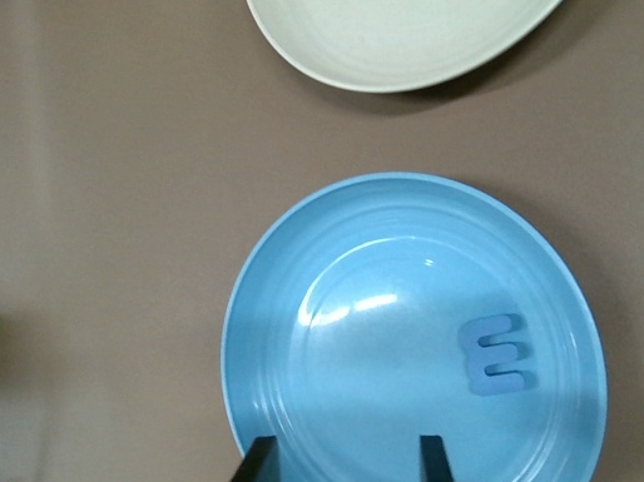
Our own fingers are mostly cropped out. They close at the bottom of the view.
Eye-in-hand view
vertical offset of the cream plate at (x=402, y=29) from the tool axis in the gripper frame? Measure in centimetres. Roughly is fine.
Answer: 18 cm up
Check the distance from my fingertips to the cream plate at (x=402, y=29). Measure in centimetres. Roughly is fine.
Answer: 21 cm
